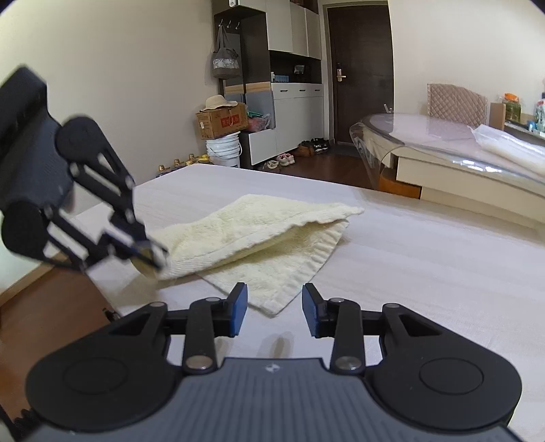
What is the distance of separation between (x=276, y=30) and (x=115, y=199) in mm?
2700

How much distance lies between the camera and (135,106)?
1.51 meters

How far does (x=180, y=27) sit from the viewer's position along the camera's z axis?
151.5cm

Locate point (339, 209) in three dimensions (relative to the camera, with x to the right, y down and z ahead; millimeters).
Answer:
(74, -24, 277)

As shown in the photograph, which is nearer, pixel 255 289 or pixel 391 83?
pixel 255 289

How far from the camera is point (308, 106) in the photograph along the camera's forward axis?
2829mm

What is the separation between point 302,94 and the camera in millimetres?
2634

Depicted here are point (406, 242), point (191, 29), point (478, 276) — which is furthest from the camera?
point (191, 29)

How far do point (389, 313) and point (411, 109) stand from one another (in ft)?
6.11

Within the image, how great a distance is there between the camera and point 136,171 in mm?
1691

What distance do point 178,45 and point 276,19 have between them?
3.527ft

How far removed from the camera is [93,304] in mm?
1036

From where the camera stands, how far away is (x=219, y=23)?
1.77 m

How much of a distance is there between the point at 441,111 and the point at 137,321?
5.807 ft

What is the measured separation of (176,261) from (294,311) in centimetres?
13.0

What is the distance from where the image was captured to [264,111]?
7.691ft

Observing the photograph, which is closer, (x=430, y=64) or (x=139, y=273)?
(x=139, y=273)

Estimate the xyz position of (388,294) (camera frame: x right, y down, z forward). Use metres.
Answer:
(0.103, 0.058, 0.207)

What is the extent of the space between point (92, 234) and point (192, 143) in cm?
191.7

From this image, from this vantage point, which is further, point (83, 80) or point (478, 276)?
point (83, 80)

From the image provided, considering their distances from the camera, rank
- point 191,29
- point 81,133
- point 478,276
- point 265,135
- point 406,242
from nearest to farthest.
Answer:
point 81,133, point 478,276, point 406,242, point 191,29, point 265,135

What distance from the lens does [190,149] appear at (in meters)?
2.03

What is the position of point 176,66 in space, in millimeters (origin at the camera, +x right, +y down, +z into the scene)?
(-807, -1366, 1663)
